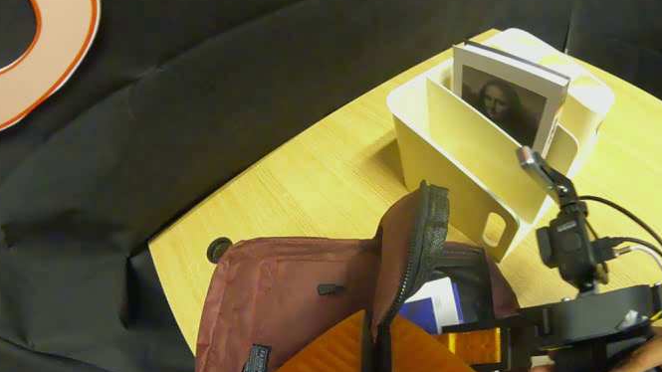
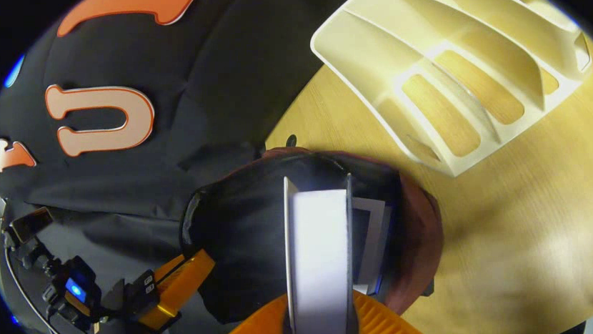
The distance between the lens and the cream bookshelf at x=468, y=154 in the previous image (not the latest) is 0.443 m.
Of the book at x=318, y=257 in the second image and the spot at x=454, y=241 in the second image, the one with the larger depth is the spot at x=454, y=241 in the second image.
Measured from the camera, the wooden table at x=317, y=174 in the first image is 0.590 m away.
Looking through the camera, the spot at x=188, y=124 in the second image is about 0.559 m away.
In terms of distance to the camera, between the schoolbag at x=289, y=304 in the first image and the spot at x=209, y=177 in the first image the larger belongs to the spot at x=209, y=177 in the first image.
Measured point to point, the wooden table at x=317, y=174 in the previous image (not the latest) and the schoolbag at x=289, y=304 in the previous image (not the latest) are 0.296 m apart.
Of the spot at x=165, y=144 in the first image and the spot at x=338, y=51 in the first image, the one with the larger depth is the spot at x=338, y=51 in the first image.
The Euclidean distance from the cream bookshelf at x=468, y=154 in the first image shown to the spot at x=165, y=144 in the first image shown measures 0.458 m.
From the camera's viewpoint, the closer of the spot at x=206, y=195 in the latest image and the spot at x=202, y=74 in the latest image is the spot at x=206, y=195 in the latest image.
